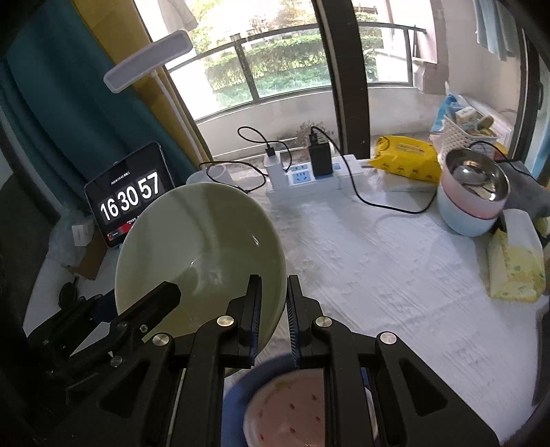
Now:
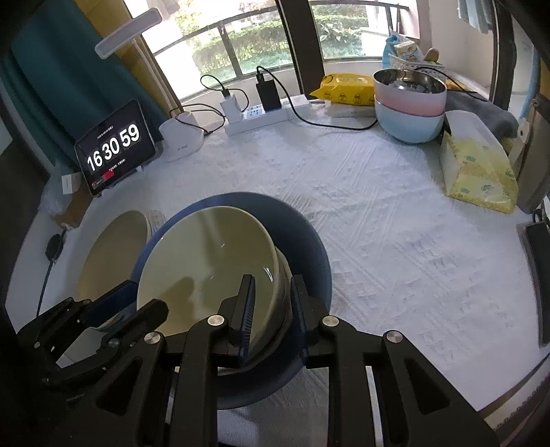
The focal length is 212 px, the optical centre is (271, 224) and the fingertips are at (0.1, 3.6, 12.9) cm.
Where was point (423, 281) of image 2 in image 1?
[463, 382]
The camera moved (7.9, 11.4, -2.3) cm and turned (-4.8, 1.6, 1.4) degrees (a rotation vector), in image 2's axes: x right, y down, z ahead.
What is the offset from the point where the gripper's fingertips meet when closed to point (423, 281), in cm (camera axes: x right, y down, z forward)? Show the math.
Match in image 1: (463, 382)
Lens distortion: too large to triangulate
Depth by eye ≈ 15.9 cm
Right of the camera ≈ 14.5 cm
Down from the camera ≈ 5.4 cm
Offset = (right, down, depth) − fingertips = (14.5, 5.4, 15.9) − (0.1, 3.6, 12.9) = (14.4, 1.8, 3.0) cm
Would the fingertips close on that exact spot? no
